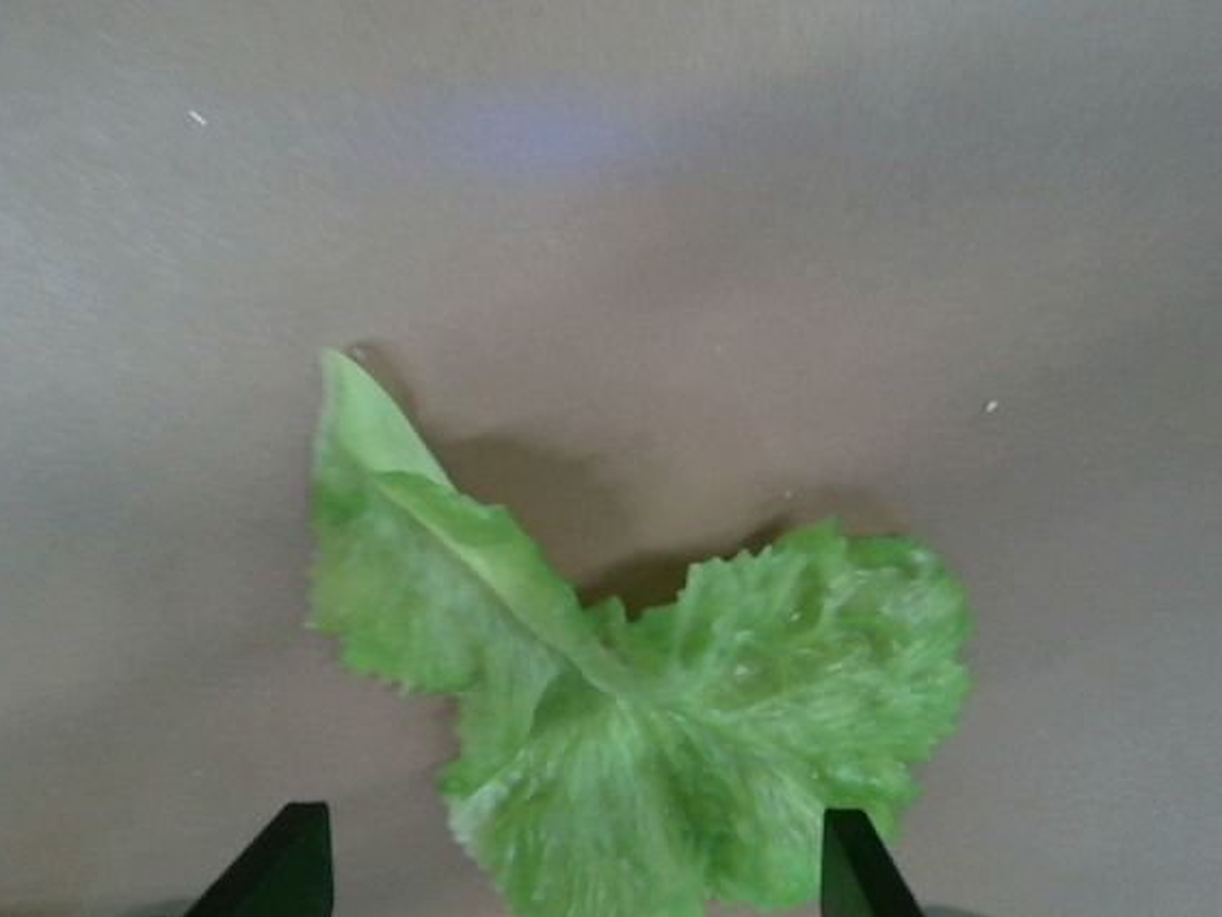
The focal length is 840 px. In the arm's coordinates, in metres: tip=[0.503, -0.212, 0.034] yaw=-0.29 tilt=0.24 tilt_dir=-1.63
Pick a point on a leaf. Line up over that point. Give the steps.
Leaf: pixel (634, 712)
Going straight down, the gripper lands at: (583, 744)
Error right in the image ≈ 0.012 m
Error up in the image ≈ 0.007 m
Image right, in the arm's axes = (cos(yaw), sin(yaw)) = (cos(-0.29), sin(-0.29)) = (0.958, -0.286)
Image up, in the arm's axes = (-sin(yaw), cos(yaw)) = (0.286, 0.958)
Move = error right · image right + error up · image up = 0.012 · (0.958, -0.286) + 0.007 · (0.286, 0.958) = (0.013, 0.003) m
Target = tip + move = (0.503, -0.212) + (0.013, 0.003) = (0.516, -0.209) m
Length of the move = √(0.013² + 0.003²) = 0.013 m
Lined up to begin with (within 0.02 m)? 0.013 < 0.02, so yes
